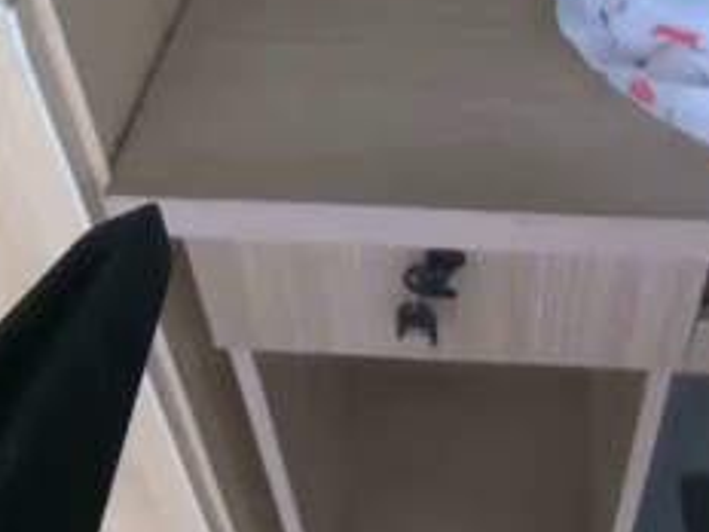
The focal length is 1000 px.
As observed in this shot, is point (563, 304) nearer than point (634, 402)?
Yes

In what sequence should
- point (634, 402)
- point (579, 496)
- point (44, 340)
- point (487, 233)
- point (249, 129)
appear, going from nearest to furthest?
point (44, 340) → point (487, 233) → point (249, 129) → point (634, 402) → point (579, 496)

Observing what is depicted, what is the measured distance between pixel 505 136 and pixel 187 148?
167mm

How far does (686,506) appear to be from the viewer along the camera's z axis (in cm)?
106.8

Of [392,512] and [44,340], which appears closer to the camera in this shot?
[44,340]

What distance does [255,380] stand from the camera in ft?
2.18

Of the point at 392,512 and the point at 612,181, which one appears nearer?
the point at 612,181

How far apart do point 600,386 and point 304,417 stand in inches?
11.36

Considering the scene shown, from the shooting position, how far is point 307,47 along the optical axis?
0.58 m

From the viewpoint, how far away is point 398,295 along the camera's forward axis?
0.55m

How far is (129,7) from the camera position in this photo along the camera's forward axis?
1.792ft

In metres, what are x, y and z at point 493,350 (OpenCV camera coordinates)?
(0.084, 0.051, 0.586)

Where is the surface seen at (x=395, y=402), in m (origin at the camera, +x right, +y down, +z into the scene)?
(0.048, 0.145, 1.049)

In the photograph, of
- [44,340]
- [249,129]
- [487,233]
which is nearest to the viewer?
[44,340]

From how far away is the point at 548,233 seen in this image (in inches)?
19.39

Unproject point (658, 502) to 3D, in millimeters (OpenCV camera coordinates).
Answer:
(340, 265, 1077)

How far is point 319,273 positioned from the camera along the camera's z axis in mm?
548

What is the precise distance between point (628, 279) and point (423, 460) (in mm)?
523

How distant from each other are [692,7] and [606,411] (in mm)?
443

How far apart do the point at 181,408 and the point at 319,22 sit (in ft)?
0.85

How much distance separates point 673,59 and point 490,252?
0.14 meters

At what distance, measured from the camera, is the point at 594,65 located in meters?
0.53

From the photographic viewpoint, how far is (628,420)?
70.5 centimetres
